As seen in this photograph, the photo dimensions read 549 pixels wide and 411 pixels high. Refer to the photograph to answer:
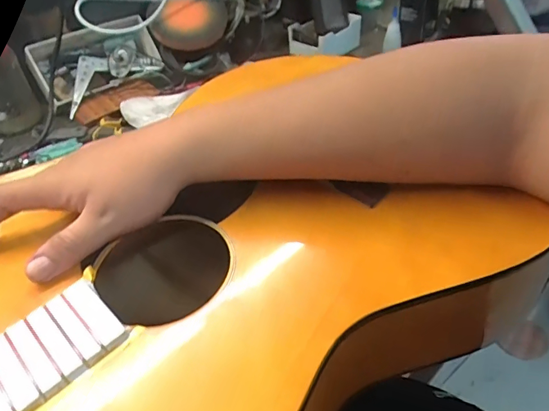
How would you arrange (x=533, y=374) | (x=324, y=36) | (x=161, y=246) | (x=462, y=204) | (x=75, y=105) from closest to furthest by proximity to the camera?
(x=462, y=204), (x=161, y=246), (x=75, y=105), (x=324, y=36), (x=533, y=374)

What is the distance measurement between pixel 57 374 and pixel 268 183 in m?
0.184

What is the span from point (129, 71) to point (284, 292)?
1.787 ft

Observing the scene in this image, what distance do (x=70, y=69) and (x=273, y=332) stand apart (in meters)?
0.596

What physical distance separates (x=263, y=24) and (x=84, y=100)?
1.038ft

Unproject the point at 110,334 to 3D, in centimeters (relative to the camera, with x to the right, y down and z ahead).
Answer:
(-9.8, 7.7, 26.4)

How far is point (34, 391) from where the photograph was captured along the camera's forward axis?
24.3cm

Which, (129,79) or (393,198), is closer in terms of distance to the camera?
(393,198)

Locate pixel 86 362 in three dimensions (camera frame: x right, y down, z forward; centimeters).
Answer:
(-10.7, 9.0, 25.4)

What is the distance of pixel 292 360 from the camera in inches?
9.74

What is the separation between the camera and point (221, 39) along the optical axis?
2.473 feet

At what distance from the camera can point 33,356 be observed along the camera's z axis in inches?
10.20

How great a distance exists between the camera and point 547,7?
70.9 centimetres

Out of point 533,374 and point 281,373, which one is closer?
point 281,373

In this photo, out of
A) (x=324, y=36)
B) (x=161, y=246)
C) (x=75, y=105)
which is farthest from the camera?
(x=324, y=36)

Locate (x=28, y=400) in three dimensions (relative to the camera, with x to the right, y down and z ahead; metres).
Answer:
(-0.133, 0.105, 0.240)

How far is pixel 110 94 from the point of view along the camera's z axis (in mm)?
661

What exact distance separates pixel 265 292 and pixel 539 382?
114.8 cm

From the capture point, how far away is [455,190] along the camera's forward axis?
0.320 m

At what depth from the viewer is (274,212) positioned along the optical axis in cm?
33.6

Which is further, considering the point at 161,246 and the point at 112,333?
the point at 161,246

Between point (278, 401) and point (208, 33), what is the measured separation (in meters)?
0.678

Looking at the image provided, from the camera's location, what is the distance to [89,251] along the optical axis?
30.7 centimetres
